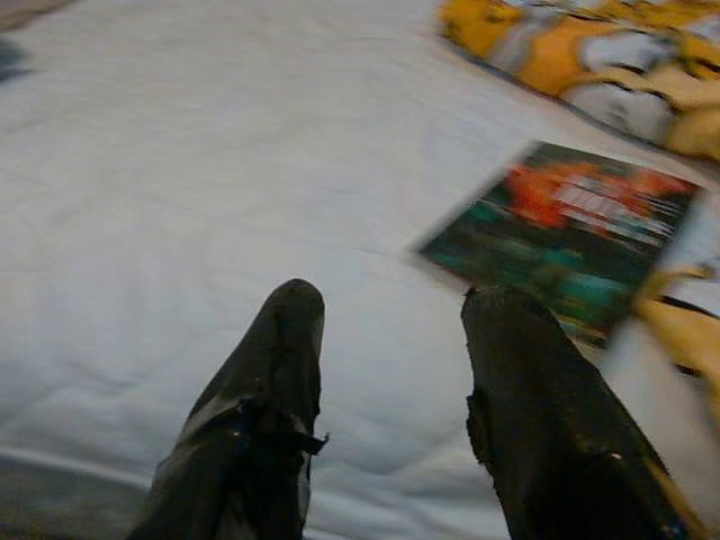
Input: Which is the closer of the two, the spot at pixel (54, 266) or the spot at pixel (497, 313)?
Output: the spot at pixel (497, 313)
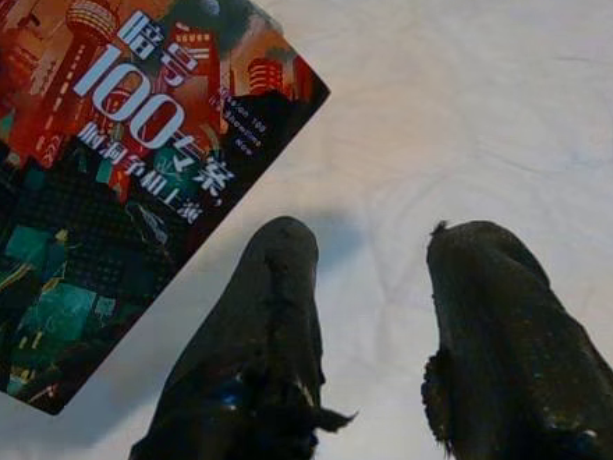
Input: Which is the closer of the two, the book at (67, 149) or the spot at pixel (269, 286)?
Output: the spot at pixel (269, 286)
